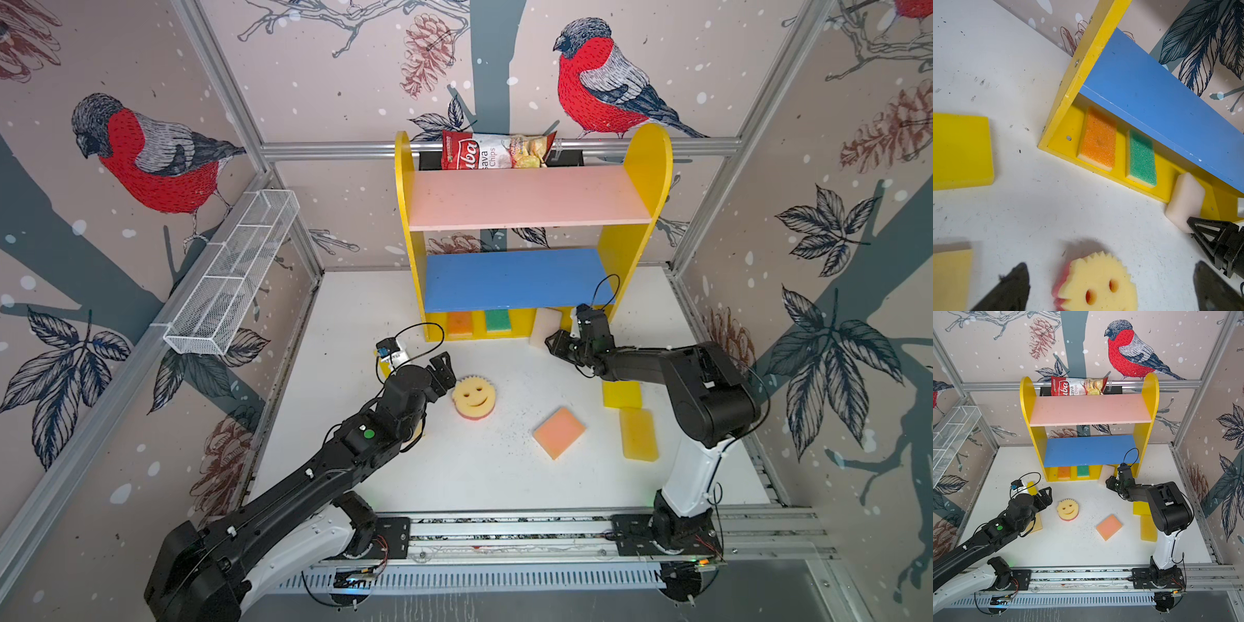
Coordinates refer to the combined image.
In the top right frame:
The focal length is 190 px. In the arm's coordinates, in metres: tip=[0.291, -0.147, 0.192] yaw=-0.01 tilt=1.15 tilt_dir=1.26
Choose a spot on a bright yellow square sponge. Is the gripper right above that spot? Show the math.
Bright yellow square sponge: at (953, 150)
Where the gripper would land: (1020, 287)
Offset right in the picture ≈ -0.110 m
Offset up in the picture ≈ 0.123 m
Picture right, in the arm's axes = (cos(yaw), sin(yaw)) = (cos(-0.01), sin(-0.01)) = (1.000, -0.010)
Picture up, in the arm's axes = (-sin(yaw), cos(yaw)) = (0.010, 1.000)
Move = offset right · picture right + offset up · picture up = -0.110 · (1.000, -0.010) + 0.123 · (0.010, 1.000) = (-0.109, 0.124) m
New position = tip + move = (0.291, -0.147) + (-0.109, 0.124) = (0.182, -0.023) m
Length of the move = √((-0.109)² + 0.124²) = 0.165 m
Lined up (within 0.02 m)? 0.165 ≥ 0.02, so no
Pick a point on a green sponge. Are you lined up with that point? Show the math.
Green sponge: at (1142, 158)
Where the gripper would land: (1020, 287)
Offset right in the picture ≈ 0.187 m
Offset up in the picture ≈ 0.222 m
Picture right, in the arm's axes = (cos(yaw), sin(yaw)) = (cos(-0.01), sin(-0.01)) = (1.000, -0.010)
Picture up, in the arm's axes = (-sin(yaw), cos(yaw)) = (0.010, 1.000)
Move = offset right · picture right + offset up · picture up = 0.187 · (1.000, -0.010) + 0.222 · (0.010, 1.000) = (0.189, 0.220) m
New position = tip + move = (0.291, -0.147) + (0.189, 0.220) = (0.480, 0.073) m
Length of the move = √(0.189² + 0.220²) = 0.290 m
Lined up (within 0.02 m)? 0.290 ≥ 0.02, so no
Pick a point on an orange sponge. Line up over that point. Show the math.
Orange sponge: at (1098, 138)
Where the gripper would land: (1020, 287)
Offset right in the picture ≈ 0.077 m
Offset up in the picture ≈ 0.223 m
Picture right, in the arm's axes = (cos(yaw), sin(yaw)) = (cos(-0.01), sin(-0.01)) = (1.000, -0.010)
Picture up, in the arm's axes = (-sin(yaw), cos(yaw)) = (0.010, 1.000)
Move = offset right · picture right + offset up · picture up = 0.077 · (1.000, -0.010) + 0.223 · (0.010, 1.000) = (0.079, 0.222) m
New position = tip + move = (0.291, -0.147) + (0.079, 0.222) = (0.370, 0.075) m
Length of the move = √(0.079² + 0.222²) = 0.236 m
Lined up before moving (within 0.02 m)? 0.236 ≥ 0.02, so no
